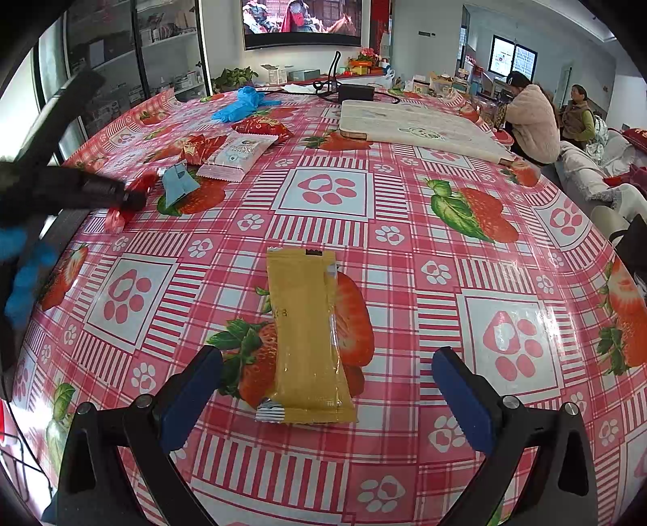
### Tell me: the spot at pixel x=530, y=236 or the white packet located at x=243, y=154, which is nearer the camera? Return JSON.
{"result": "spot at pixel x=530, y=236"}

### Estimate the camera's range to the yellow packet located at x=305, y=332. Give it in m. Roughly is fine. Return JSON.
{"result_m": 0.10}

### camera to the red packet located at x=119, y=214 distance pls
Give it in m. Roughly is fine. Return JSON.
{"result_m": 0.16}

### Of the two, the spot at pixel x=532, y=199 and the pale flat board located at x=417, y=130, which is closest to the camera? Return JSON.
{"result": "spot at pixel x=532, y=199"}

### Let me know the depth of the spot at pixel x=395, y=334. Give it in m. Roughly is fine. Return JSON.
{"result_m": 0.12}

### Which is the more distant of the spot at pixel x=428, y=368 and the spot at pixel x=184, y=208? Return JSON.
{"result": "spot at pixel x=184, y=208"}

### Which one is more distant from the lens: the spot at pixel x=326, y=477 or the spot at pixel x=164, y=328? Return JSON.
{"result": "spot at pixel x=164, y=328"}

### Measure the spot at pixel x=428, y=368 to the red packet located at x=119, y=214, straight line. Give it in m. Roughly is fine. Return JSON.
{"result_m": 0.26}

